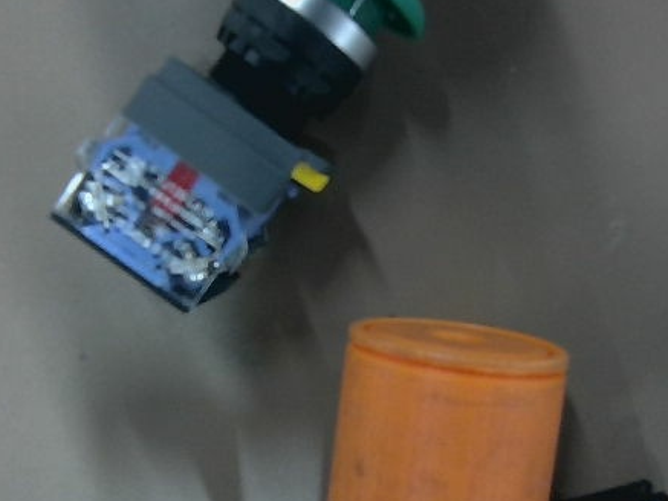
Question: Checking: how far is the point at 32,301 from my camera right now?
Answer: 6.7 in

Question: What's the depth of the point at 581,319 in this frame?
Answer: 6.6 in

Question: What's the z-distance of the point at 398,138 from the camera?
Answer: 6.6 in

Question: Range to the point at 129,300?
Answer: 6.7 in

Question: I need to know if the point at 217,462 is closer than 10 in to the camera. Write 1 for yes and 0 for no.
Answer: 1

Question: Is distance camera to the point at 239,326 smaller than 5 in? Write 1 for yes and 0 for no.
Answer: 0

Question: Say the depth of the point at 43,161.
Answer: 6.6 in

